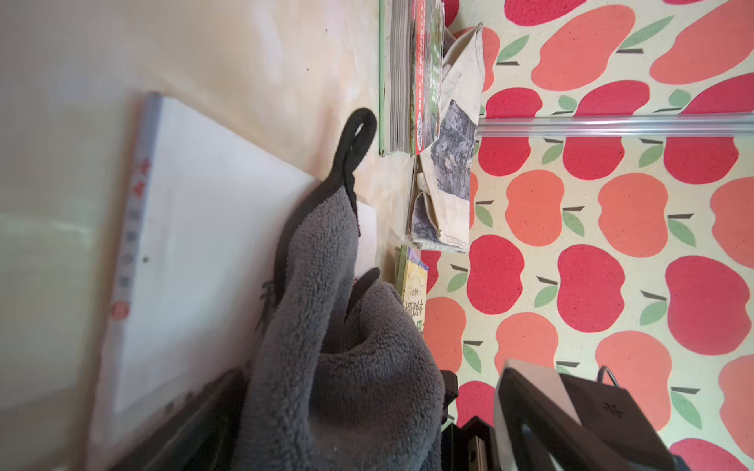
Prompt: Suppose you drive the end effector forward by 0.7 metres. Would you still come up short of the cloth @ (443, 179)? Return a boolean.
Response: false

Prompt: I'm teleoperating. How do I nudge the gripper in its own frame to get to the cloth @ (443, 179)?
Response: 0.135 metres right, 0.054 metres down, 0.420 metres forward

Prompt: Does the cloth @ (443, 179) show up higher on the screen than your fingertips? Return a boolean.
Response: true

